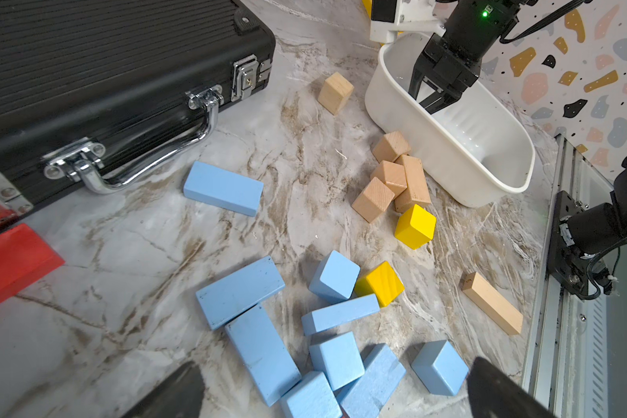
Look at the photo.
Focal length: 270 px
Which way does the white tub at pixel 459,162 need to move relative to the camera to reach the ribbed black case at pixel 85,55, farther or closer?
Answer:
closer
Someone wants to drag the ribbed black case at pixel 85,55 to the white tub at pixel 459,162. Do they drag it right or left in the picture?
Answer:
right
The ribbed black case at pixel 85,55 remains still. In the picture, must the white tub at pixel 459,162 travel down or up to get to it?
Answer:
up
